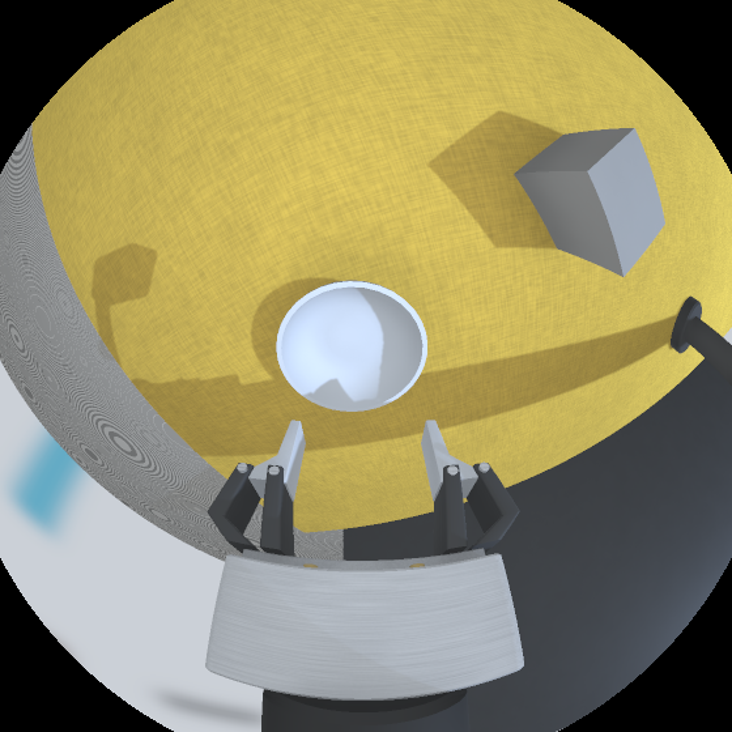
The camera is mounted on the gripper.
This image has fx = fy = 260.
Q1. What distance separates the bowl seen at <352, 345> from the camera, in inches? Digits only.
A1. 6.6

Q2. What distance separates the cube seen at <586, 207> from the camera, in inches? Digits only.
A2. 2.9

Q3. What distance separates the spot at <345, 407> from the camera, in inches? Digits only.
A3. 6.7

